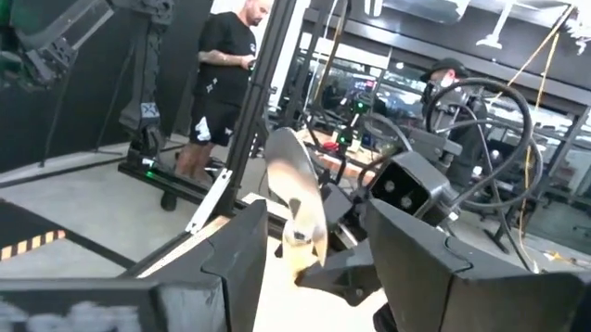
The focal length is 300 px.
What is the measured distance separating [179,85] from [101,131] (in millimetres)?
825

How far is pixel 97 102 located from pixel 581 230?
5.840 m

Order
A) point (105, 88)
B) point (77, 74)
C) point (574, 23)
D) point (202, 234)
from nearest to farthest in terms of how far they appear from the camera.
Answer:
point (202, 234), point (77, 74), point (105, 88), point (574, 23)

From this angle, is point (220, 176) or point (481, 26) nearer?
point (220, 176)

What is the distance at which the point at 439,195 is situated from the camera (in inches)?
9.18

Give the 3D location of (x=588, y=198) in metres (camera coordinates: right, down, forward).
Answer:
(3.811, 0.429, 3.888)

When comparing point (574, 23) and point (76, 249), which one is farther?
point (574, 23)

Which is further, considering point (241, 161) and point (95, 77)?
point (95, 77)

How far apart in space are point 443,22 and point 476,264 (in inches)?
180.58

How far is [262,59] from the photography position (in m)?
0.575

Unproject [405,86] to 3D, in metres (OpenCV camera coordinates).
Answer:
(1.408, -1.013, 3.827)

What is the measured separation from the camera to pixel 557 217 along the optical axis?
4.065 metres

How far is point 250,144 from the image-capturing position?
2.045 feet

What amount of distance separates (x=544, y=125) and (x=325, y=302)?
4693 millimetres

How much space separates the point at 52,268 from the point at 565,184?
5.360 m

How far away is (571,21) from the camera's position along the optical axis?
356.4 cm

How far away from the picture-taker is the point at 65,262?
148.1 centimetres

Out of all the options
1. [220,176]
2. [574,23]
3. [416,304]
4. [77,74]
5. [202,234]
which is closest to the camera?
[416,304]

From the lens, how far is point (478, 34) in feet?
12.474

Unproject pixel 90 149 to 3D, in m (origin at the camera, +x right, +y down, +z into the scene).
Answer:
(-1.825, -0.145, 2.654)

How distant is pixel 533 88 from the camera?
380.6 centimetres

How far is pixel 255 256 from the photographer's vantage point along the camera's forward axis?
0.083 meters

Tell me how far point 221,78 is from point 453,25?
10.937 ft
